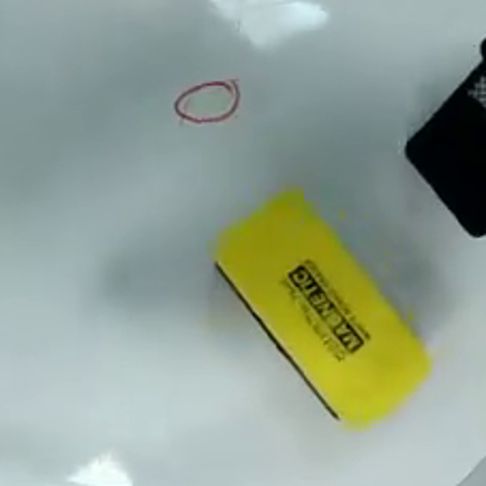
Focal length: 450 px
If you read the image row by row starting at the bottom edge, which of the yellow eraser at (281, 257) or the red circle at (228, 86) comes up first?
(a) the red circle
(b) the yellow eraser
b
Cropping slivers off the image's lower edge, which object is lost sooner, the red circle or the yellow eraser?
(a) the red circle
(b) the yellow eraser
b
